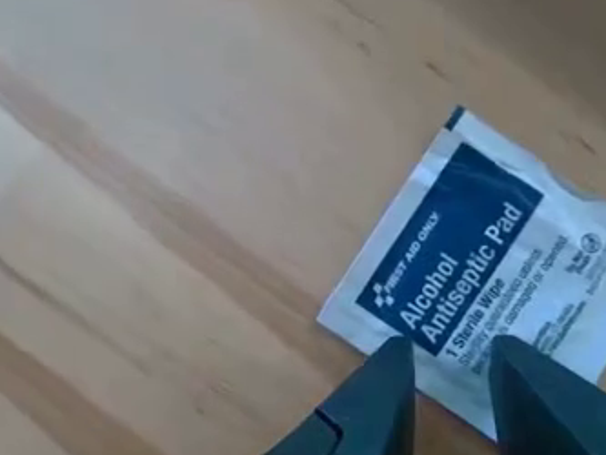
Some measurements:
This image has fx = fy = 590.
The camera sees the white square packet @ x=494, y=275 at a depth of 103 mm.
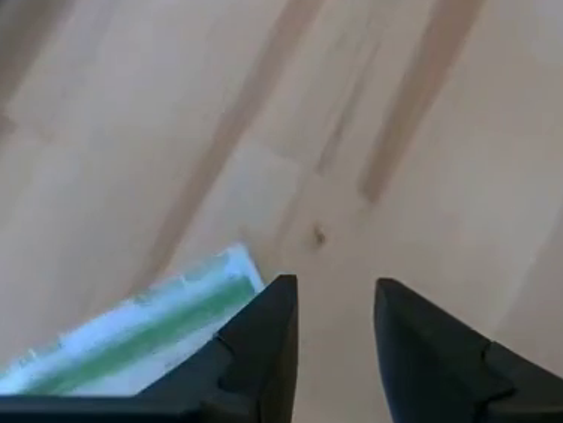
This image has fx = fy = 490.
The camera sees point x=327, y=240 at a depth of 126 mm.
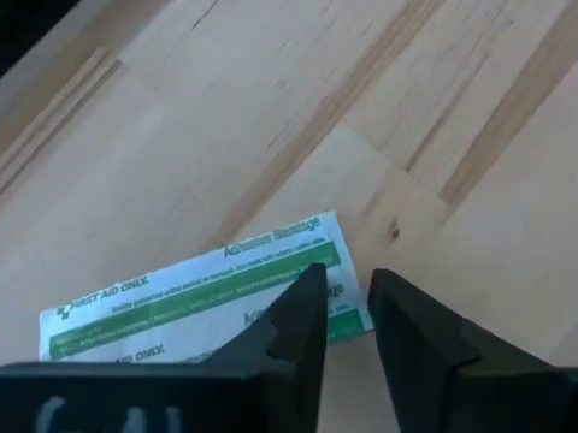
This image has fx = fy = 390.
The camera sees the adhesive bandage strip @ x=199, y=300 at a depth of 87 mm.
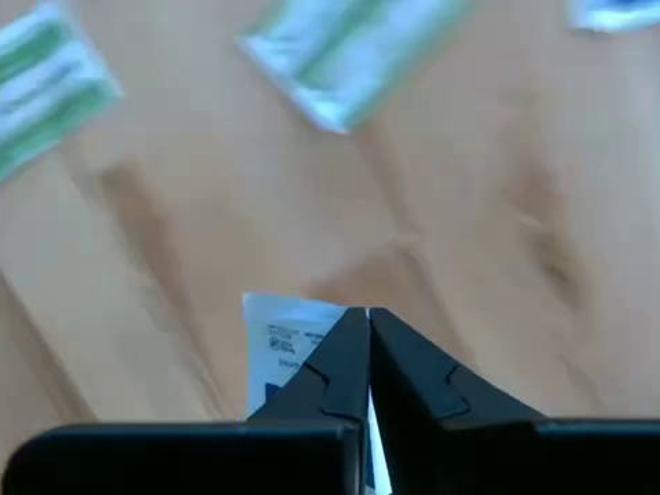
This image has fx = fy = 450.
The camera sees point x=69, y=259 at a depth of 157 mm.
